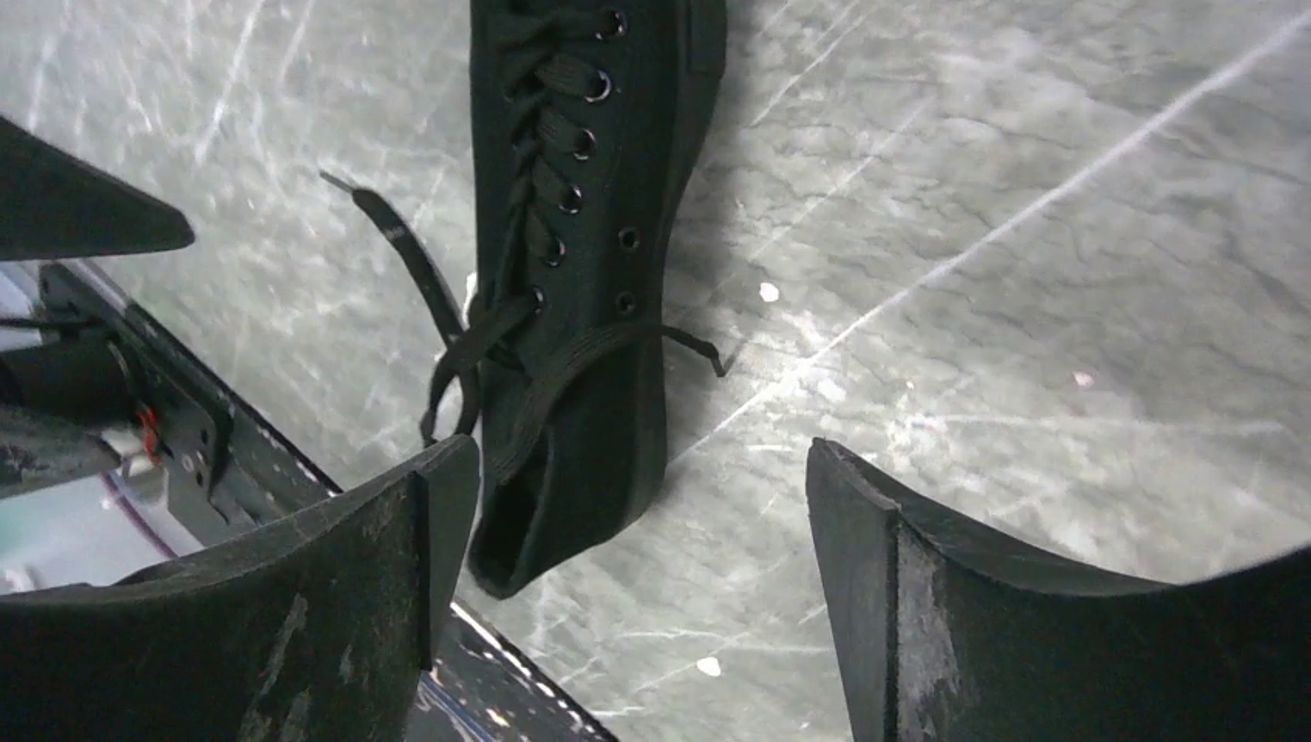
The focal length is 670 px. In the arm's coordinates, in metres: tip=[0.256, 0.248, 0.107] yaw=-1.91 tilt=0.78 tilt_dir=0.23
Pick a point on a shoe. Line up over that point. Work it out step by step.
Shoe: at (594, 203)
Where the gripper would land: (784, 363)
Error right in the picture: about -0.042 m
Error up in the picture: about 0.054 m
Picture right, in the arm's axes = (cos(yaw), sin(yaw)) = (cos(-1.91), sin(-1.91)) = (-0.333, -0.943)
Picture up, in the arm's axes = (-sin(yaw), cos(yaw)) = (0.943, -0.333)
Move = error right * picture right + error up * picture up = -0.042 * (-0.333, -0.943) + 0.054 * (0.943, -0.333) = (0.065, 0.022) m
Target = tip + move = (0.256, 0.248) + (0.065, 0.022) = (0.321, 0.270) m
Distance to move = sqrt(0.065^2 + 0.022^2) = 0.069 m
Lined up before the move (within 0.02 m)? 0.069 >= 0.02, so no
